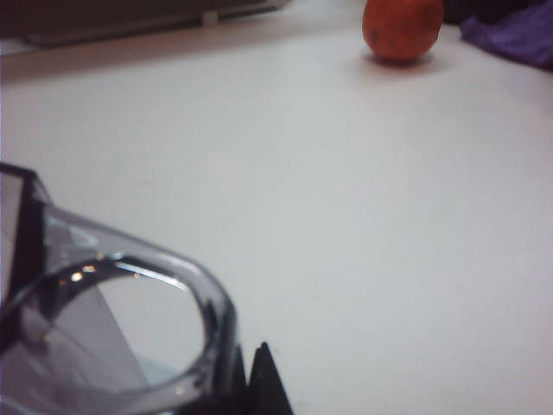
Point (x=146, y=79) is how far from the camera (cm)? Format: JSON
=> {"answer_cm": 40.8}
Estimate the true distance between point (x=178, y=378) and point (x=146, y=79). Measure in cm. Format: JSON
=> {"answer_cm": 33.4}
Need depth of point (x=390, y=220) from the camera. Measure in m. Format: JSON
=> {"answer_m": 0.229}
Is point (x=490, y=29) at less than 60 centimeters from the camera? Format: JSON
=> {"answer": true}
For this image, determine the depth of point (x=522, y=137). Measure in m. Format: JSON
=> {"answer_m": 0.292}
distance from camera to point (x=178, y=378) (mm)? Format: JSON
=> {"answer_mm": 157}
